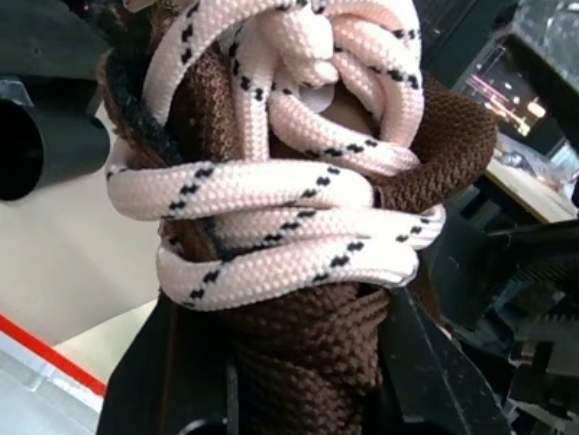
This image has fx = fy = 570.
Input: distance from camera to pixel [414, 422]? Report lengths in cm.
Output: Roughly 5.9 centimetres.
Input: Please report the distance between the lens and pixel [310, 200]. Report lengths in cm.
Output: Roughly 6.4 centimetres from the viewpoint.
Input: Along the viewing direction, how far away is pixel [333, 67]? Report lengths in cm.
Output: The camera is 7.2 centimetres from pixel [333, 67].
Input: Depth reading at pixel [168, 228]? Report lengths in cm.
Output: Pixel [168, 228] sits about 6.7 centimetres away.
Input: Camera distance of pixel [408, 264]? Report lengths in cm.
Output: 6.8 centimetres from the camera.
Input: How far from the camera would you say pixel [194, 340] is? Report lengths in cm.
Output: Maybe 6.5 centimetres.
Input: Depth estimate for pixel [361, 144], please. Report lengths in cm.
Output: 7.2 centimetres, roughly.
